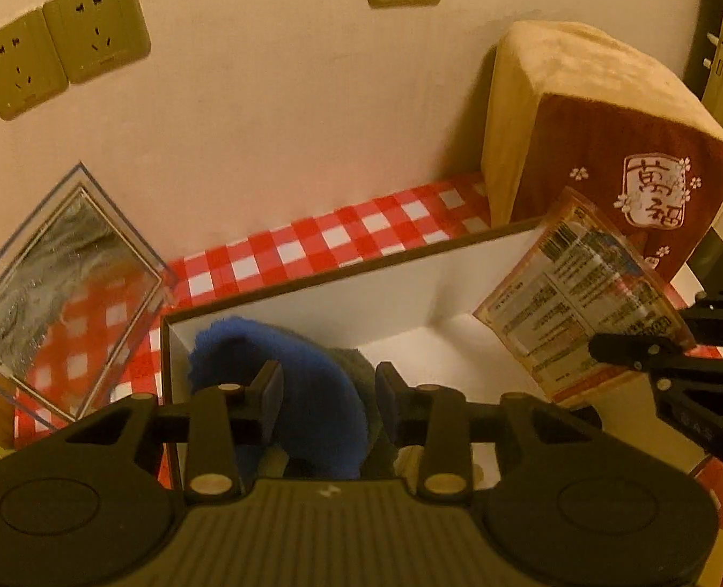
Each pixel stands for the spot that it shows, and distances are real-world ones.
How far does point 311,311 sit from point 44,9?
35.8cm

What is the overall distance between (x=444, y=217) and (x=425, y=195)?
1.80 inches

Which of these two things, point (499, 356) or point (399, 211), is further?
point (399, 211)

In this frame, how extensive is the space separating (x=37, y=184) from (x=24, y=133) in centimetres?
6.2

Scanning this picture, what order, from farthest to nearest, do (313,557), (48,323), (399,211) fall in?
(399,211), (48,323), (313,557)

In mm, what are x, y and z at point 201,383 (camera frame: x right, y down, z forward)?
(-108, 62, 252)

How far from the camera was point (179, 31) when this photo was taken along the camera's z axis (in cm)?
27.1

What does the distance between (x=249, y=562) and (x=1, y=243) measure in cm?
50.0

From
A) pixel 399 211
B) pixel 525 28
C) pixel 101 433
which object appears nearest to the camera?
pixel 101 433

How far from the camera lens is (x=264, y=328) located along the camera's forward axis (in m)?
0.256

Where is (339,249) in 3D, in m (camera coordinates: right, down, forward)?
(-0.024, -0.050, 0.451)

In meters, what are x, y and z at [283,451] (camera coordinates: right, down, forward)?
(-0.059, 0.123, 0.291)

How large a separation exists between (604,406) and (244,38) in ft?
1.546

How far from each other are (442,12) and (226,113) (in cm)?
25.6

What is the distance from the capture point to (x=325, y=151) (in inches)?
17.06

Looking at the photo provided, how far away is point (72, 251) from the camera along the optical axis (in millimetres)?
296

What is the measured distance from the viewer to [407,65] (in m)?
0.384

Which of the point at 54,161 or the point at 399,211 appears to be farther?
the point at 399,211

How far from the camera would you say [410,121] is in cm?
44.4

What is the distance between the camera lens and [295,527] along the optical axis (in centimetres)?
5.2

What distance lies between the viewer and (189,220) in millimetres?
429

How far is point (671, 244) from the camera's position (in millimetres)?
318

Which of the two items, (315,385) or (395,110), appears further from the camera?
(395,110)
